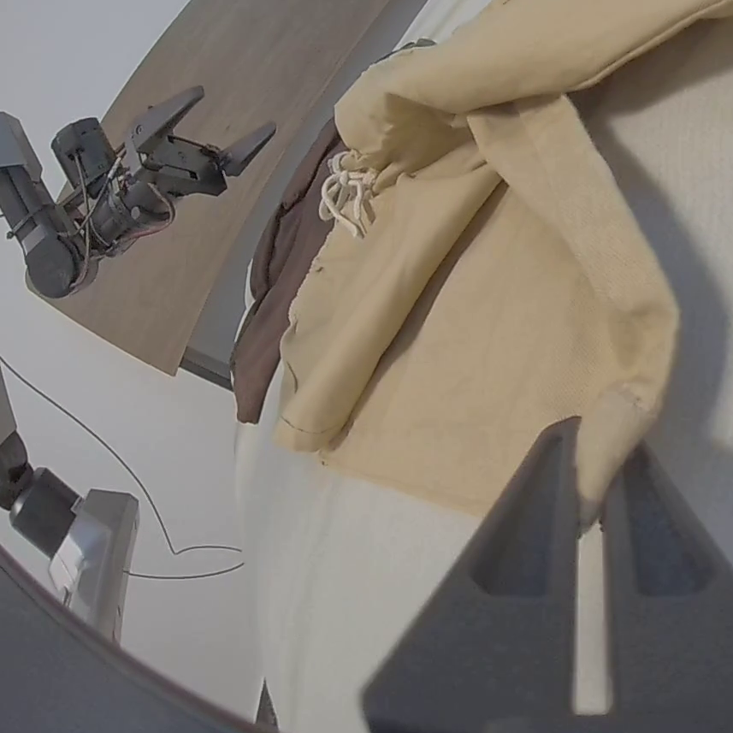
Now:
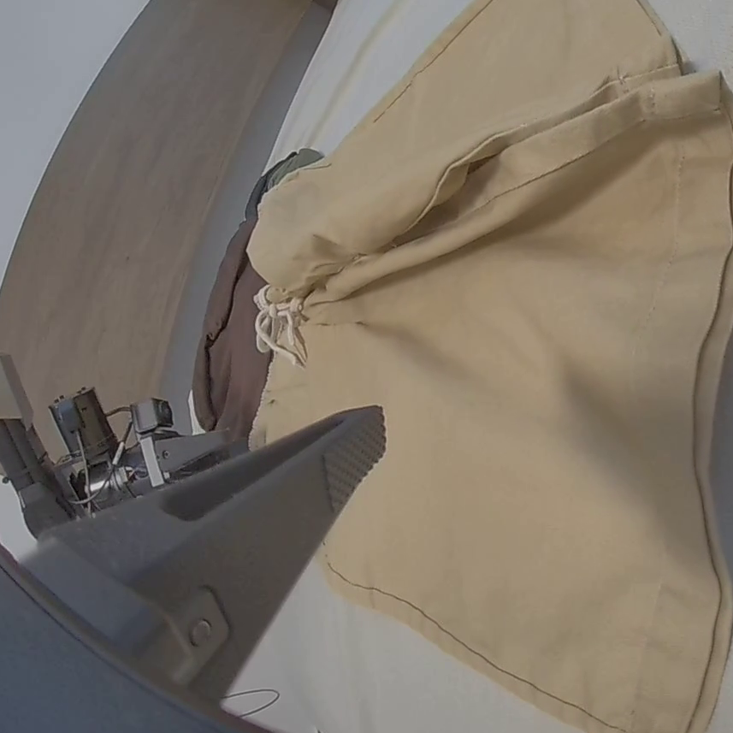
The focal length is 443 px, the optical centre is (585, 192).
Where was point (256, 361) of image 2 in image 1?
[316, 230]
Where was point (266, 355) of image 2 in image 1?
[327, 223]
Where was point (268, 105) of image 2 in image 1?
[396, 12]
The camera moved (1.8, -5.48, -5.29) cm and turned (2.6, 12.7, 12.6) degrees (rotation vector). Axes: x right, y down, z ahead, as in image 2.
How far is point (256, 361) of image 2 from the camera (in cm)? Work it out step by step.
In image 1: (316, 230)
Lens distortion: too large to triangulate
Depth by eye ≈ 39.4 cm
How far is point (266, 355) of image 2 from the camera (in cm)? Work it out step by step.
In image 1: (327, 223)
Lens distortion: too large to triangulate
Depth by eye ≈ 38.6 cm
